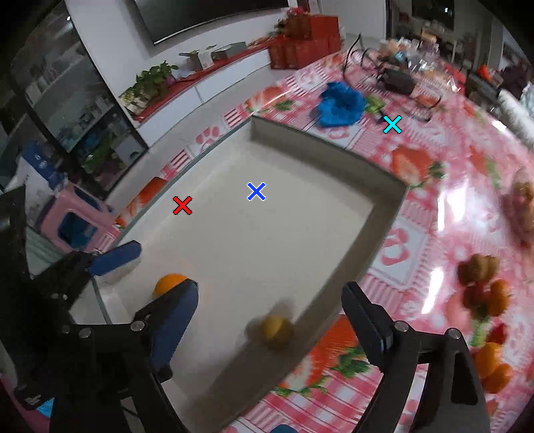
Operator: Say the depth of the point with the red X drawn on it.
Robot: 0.23 meters
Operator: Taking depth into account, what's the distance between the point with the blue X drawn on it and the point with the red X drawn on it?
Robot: 0.09 meters
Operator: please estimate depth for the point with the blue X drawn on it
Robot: 0.22 meters
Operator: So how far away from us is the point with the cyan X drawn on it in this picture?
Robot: 0.25 meters
